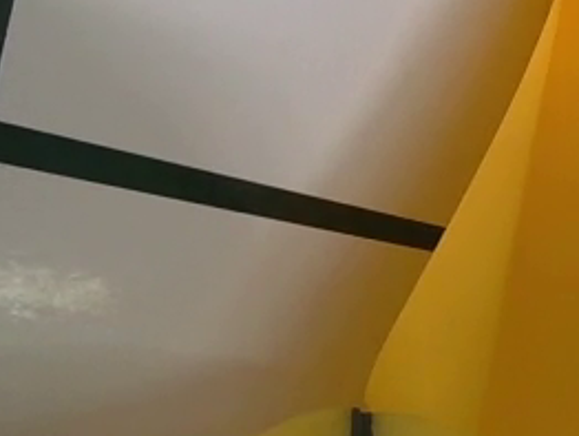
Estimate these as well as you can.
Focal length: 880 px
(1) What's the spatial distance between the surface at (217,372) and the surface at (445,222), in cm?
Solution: 4.6
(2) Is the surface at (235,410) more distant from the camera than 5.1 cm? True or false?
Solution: True
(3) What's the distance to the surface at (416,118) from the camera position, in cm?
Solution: 12.8
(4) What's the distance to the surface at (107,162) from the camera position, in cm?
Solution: 9.6
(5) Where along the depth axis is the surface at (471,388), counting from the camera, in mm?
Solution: 137
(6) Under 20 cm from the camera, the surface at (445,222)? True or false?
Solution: True
